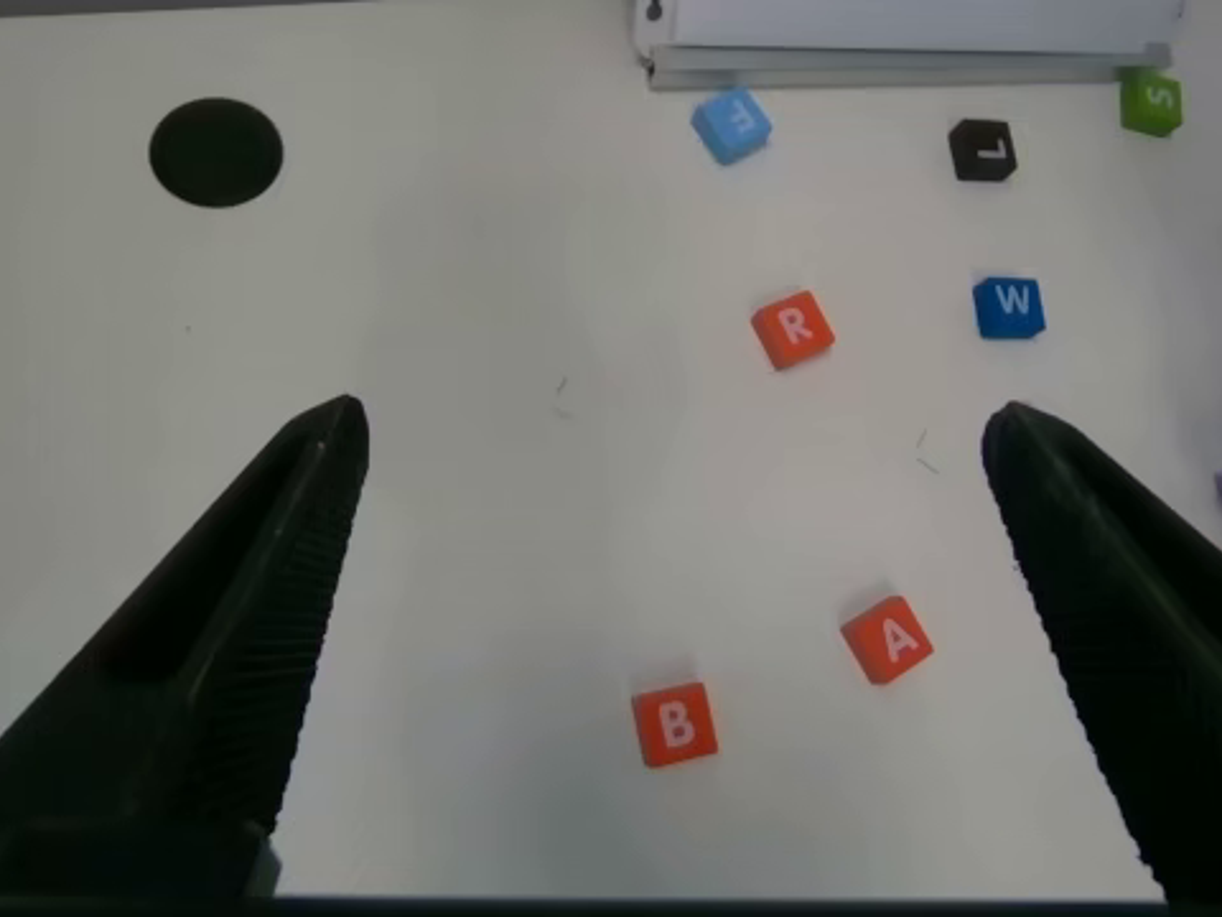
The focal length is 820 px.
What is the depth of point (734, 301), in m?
0.41
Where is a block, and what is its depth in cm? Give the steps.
Location: (668, 711)
Edge pixels: (667, 687), (682, 760)
Apparent size = √((682 - 667)² + (760 - 687)²) = 75 px
Actual size ≈ 3.0 cm
Depth = focal length · actual size / apparent size = 820 · 3.0 / 75 = 32.8 cm
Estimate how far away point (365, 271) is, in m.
0.38
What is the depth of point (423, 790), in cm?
33.1
